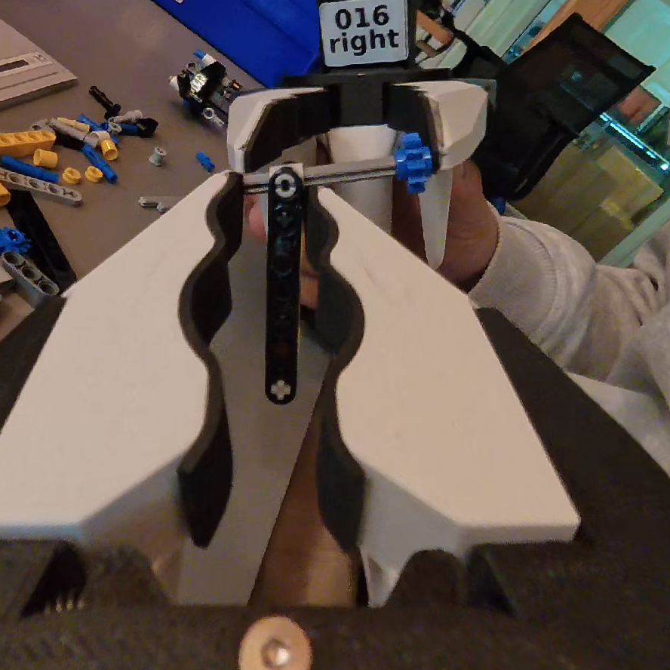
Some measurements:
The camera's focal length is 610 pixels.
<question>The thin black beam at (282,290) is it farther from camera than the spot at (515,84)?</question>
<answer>No.</answer>
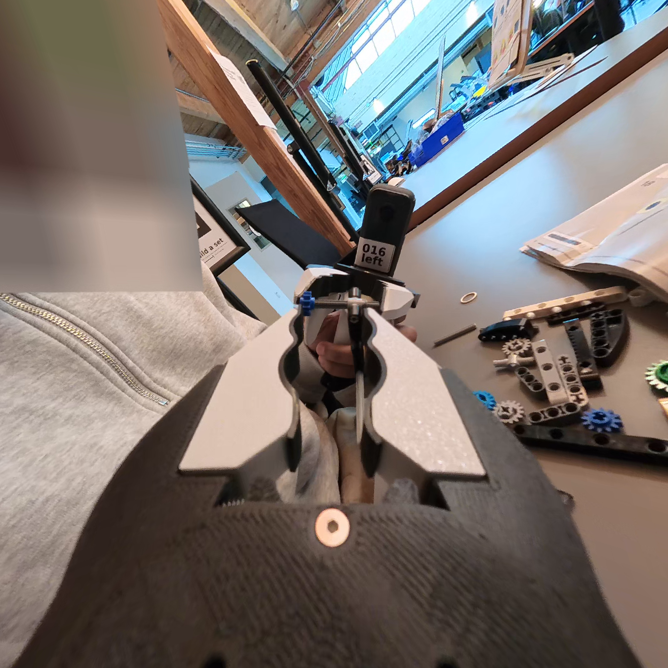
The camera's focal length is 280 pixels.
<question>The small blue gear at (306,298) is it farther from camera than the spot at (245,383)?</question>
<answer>Yes.</answer>
